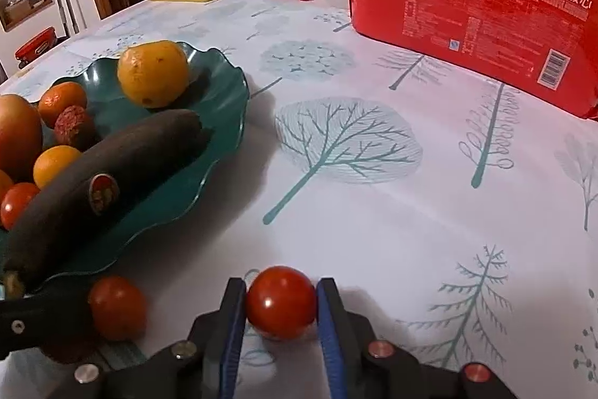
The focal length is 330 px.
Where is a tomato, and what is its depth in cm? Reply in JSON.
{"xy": [280, 296], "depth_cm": 11.0}
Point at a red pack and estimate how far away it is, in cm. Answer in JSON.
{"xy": [505, 5], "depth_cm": 18.4}
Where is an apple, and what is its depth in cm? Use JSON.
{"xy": [8, 137], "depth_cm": 16.7}
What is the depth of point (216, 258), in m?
0.156
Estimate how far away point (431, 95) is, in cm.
23.1
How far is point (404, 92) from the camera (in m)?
0.234
